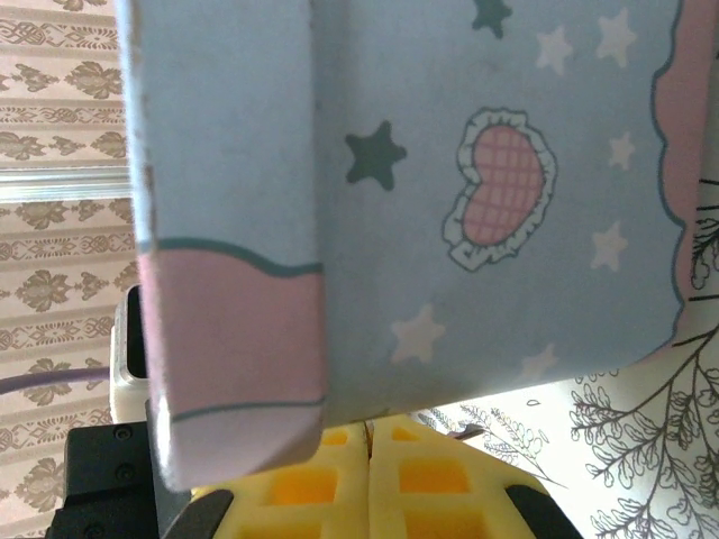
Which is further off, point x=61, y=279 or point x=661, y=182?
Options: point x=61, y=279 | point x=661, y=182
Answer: point x=61, y=279
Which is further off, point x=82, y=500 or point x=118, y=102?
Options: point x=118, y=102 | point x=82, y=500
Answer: point x=118, y=102
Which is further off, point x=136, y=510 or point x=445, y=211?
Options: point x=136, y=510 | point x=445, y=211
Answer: point x=136, y=510
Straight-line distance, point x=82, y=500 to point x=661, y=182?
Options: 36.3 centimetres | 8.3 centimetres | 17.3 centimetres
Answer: 17.3 centimetres
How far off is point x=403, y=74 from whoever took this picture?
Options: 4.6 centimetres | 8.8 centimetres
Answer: 4.6 centimetres
